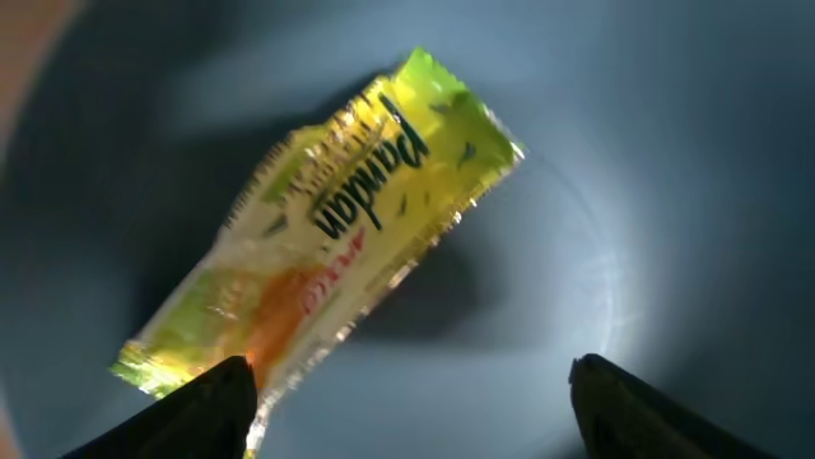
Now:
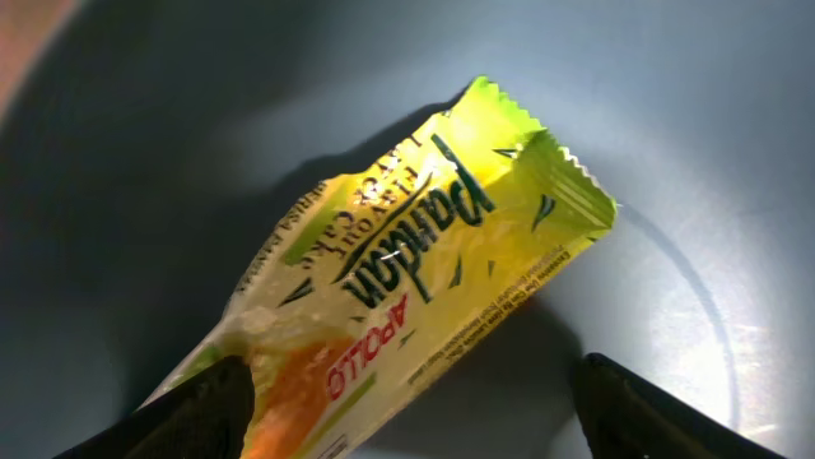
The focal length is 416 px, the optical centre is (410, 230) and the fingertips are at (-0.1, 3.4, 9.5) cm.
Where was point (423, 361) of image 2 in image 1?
[377, 274]
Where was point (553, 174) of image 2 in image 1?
[474, 125]
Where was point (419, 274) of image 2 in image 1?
[373, 209]
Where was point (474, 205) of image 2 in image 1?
[415, 152]
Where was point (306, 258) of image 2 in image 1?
[281, 197]
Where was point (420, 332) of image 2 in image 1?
[375, 254]
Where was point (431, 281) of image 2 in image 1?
[382, 214]
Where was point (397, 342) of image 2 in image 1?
[357, 264]
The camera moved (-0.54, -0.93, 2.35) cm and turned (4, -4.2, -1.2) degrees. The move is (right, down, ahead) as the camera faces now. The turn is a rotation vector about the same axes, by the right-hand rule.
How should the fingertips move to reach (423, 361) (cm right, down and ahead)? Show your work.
In image 1: (377, 274)
Lens distortion: small
Corrected for the turn = (377, 274) rotated by (-4, 4.2, 1.2) degrees = (406, 303)
Shift in y = 303 - 361 = -58 px
Pixels from centre = 303 - 230 = 73 px
Depth = (focal length * move down - pixels from centre * move ahead) / shift = (416 * (-0.93) - 73 * 2.35) / (-58) = (-386.88 - 171.55) / (-58) = -558.43 / (-58) = 9.6 cm
Right of the camera = (x - centre x) * depth / focal length = (423 - 410) * 9.6 / 416 = 0.3 cm
Down from the camera = (y - centre y) * depth / focal length = (361 - 230) * 9.6 / 416 = 3.0 cm
From the fingertips = (right, down, depth) - fingertips = (0.3, 3.0, 9.6) - (-0.1, 3.4, 9.5) = (0.4, -0.4, 0.1) cm
Between the fingers? yes
